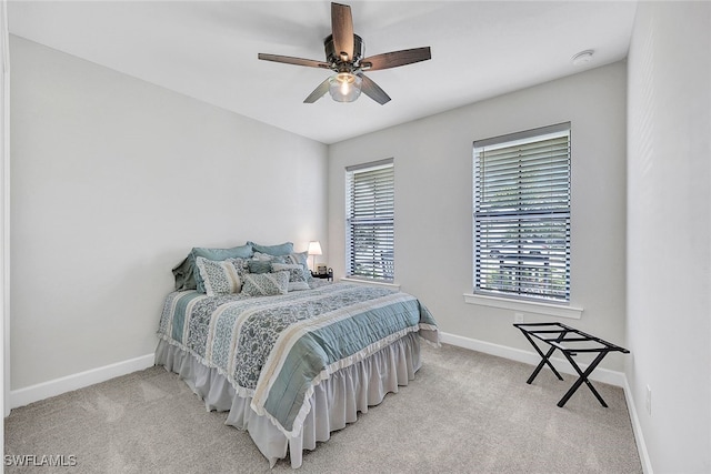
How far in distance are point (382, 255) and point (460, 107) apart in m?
2.11

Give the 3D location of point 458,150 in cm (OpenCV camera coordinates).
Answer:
(117, -99, 359)

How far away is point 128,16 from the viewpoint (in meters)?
2.13

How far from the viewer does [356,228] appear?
4793 mm

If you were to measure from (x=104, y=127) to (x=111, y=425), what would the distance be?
2.40m

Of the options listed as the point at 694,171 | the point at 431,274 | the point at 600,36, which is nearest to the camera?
the point at 694,171

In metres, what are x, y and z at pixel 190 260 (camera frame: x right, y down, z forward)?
(-1.66, 0.24, 3.17)

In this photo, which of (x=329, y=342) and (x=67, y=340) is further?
(x=67, y=340)

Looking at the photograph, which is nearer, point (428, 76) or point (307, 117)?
point (428, 76)

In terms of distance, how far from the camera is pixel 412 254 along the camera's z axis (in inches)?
158

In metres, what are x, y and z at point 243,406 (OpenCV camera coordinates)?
(-0.73, 1.12, 2.06)

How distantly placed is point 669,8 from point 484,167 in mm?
2155

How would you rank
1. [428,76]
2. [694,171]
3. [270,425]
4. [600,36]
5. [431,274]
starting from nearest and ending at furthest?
[694,171] → [270,425] → [600,36] → [428,76] → [431,274]

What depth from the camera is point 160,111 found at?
10.2ft

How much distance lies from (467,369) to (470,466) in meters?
1.30

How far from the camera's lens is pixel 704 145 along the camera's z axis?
37.4 inches

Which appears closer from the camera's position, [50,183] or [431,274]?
[50,183]

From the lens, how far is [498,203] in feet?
10.9

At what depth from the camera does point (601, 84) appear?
2719 millimetres

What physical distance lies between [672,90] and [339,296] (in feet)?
7.57

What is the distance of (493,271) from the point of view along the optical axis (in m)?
3.38

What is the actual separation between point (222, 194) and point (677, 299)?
3.74 m

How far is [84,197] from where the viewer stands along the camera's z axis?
8.70 feet
